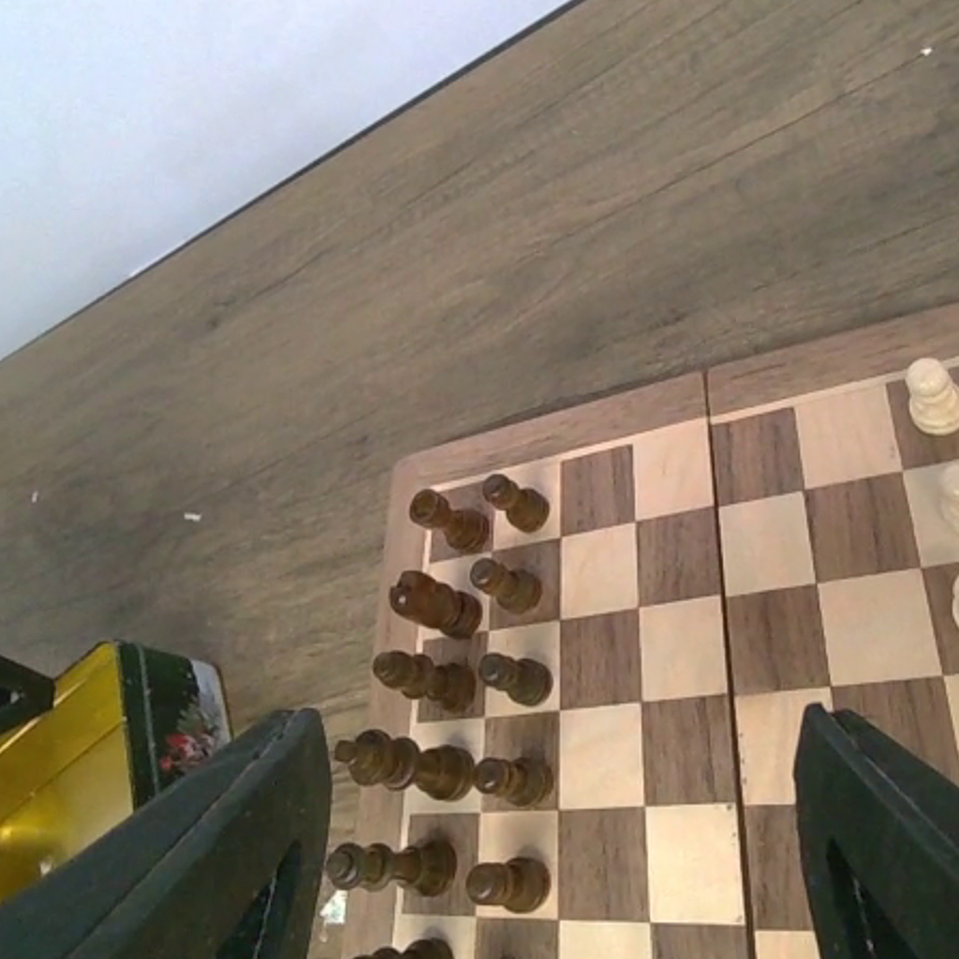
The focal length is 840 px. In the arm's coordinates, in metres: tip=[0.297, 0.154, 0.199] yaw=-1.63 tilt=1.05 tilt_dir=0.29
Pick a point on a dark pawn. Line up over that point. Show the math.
Dark pawn: at (524, 507)
Spot straight below the gripper: (894, 862)
Offset right in the image ~ -0.099 m
Offset up in the image ~ 0.118 m
Image right, in the arm's axes = (cos(yaw), sin(yaw)) = (cos(-1.63), sin(-1.63)) = (-0.059, -0.998)
Image up, in the arm's axes = (-sin(yaw), cos(yaw)) = (0.998, -0.059)
Move = offset right * image right + offset up * image up = -0.099 * (-0.059, -0.998) + 0.118 * (0.998, -0.059) = (0.124, 0.092) m
Goal = tip + move = (0.297, 0.154) + (0.124, 0.092) = (0.421, 0.246) m
Length of the move = sqrt(0.124**2 + 0.092**2) = 0.154 m
Already lined up (within 0.02 m)? 0.154 >= 0.02, so no
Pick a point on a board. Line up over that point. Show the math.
Board: at (745, 556)
Spot straight below the gripper: (894, 862)
Offset right in the image ~ -0.023 m
Offset up in the image ~ 0.087 m
Image right, in the arm's axes = (cos(yaw), sin(yaw)) = (cos(-1.63), sin(-1.63)) = (-0.059, -0.998)
Image up, in the arm's axes = (-sin(yaw), cos(yaw)) = (0.998, -0.059)
Move = offset right * image right + offset up * image up = -0.023 * (-0.059, -0.998) + 0.087 * (0.998, -0.059) = (0.088, 0.018) m
Goal = tip + move = (0.297, 0.154) + (0.088, 0.018) = (0.385, 0.172) m
Length of the move = sqrt(0.088**2 + 0.018**2) = 0.090 m
Already lined up (within 0.02 m)? 0.090 >= 0.02, so no
